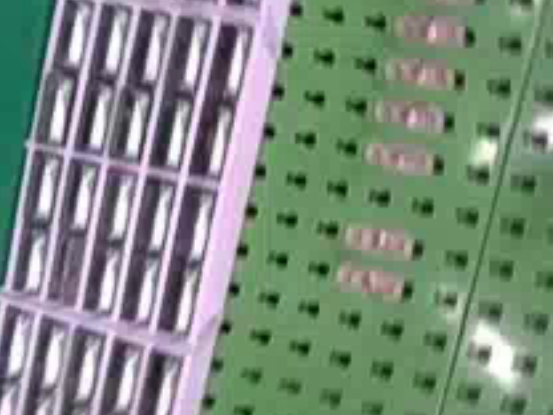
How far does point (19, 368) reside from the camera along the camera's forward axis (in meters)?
0.58

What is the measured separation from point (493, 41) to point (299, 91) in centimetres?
22.2

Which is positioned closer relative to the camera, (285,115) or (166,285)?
(166,285)

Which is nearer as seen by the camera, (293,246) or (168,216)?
(168,216)

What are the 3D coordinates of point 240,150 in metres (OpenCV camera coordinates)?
(-0.039, -0.059, 0.599)

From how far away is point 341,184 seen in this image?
705 millimetres

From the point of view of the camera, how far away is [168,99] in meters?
0.56

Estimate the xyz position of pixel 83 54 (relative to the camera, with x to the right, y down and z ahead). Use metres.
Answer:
(-0.197, -0.157, 0.568)

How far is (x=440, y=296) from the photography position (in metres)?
0.69

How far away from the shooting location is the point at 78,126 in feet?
1.87

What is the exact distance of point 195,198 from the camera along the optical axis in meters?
0.56

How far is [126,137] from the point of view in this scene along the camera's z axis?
566 millimetres

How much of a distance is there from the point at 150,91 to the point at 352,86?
0.833 ft

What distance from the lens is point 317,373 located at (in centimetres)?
71.0

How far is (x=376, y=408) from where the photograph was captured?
0.70 meters

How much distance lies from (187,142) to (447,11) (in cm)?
34.7

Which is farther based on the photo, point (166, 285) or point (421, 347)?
point (421, 347)

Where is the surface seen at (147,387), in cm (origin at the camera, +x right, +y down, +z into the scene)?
(-13.2, 18.2, 56.9)

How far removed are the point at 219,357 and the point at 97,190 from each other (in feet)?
0.92

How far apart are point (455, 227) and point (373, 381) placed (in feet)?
0.68

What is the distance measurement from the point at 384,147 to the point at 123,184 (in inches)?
12.18
